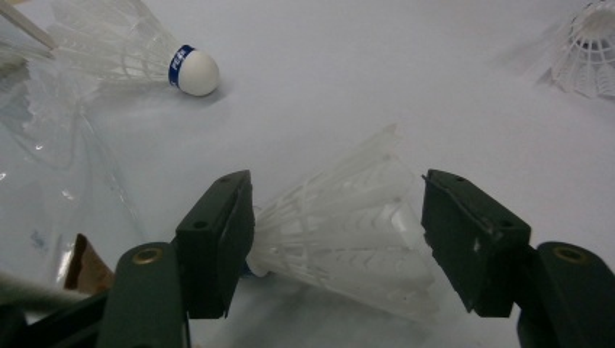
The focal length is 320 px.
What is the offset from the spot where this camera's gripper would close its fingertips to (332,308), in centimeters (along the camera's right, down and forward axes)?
(0.0, 4.3, 0.4)

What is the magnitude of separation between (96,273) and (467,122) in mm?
181

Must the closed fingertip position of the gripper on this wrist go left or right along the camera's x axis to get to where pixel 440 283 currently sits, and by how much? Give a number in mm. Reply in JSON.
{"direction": "right", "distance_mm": 41}

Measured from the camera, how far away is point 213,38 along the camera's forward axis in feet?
0.770

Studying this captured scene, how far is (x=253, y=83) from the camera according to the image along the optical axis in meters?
0.201

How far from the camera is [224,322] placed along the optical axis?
4.53 inches

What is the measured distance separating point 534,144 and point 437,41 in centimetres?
10.5

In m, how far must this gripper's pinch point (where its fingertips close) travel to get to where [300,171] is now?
0.047

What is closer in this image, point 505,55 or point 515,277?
point 515,277

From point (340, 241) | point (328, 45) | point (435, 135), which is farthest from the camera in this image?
point (328, 45)

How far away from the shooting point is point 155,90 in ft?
0.652

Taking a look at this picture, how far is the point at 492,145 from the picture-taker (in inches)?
6.50

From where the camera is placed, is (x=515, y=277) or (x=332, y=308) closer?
(x=515, y=277)

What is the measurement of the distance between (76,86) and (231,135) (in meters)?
0.118

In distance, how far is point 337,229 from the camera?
0.289ft

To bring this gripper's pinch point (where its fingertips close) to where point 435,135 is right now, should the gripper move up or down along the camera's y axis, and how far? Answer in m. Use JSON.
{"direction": "up", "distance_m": 0.028}

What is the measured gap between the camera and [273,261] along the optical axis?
9.5cm

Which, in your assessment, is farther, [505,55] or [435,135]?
[505,55]

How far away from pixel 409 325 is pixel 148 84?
0.200 m

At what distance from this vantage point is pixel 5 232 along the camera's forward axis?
140 mm

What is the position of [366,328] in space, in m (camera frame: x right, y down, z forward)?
(0.021, 0.056, 0.113)

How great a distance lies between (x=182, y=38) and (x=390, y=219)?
0.738ft

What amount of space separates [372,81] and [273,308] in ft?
0.481

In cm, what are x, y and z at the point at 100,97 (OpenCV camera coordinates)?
(-13.0, -4.8, 19.5)

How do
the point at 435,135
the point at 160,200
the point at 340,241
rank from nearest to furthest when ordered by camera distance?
1. the point at 340,241
2. the point at 160,200
3. the point at 435,135

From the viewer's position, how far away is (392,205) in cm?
8.0

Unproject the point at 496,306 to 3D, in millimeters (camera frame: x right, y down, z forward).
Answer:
(41, 29, 68)
